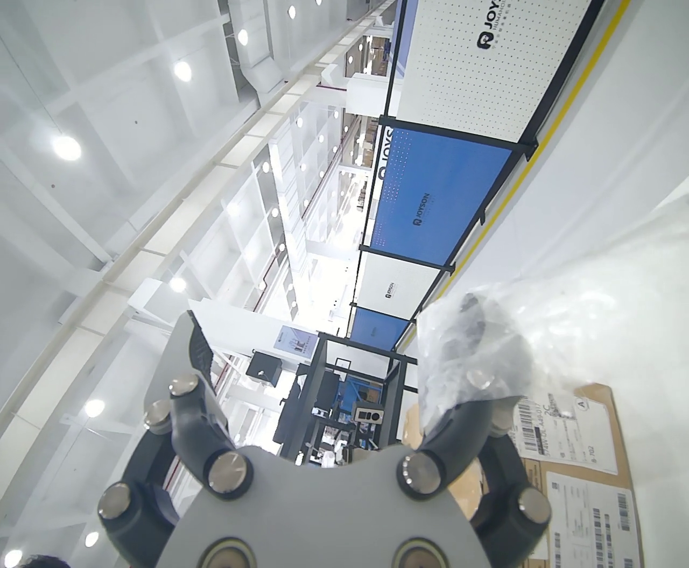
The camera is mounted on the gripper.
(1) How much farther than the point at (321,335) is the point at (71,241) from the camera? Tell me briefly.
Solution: Looks like 86.7 inches.
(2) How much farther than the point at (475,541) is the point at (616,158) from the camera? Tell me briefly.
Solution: Looks like 40.2 inches.
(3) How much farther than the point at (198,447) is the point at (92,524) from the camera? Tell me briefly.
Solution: Looks like 124.0 inches.
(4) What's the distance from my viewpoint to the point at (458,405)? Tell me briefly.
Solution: I'd say 2.8 inches.
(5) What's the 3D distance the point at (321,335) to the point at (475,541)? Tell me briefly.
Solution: About 38.6 inches, straight-line.
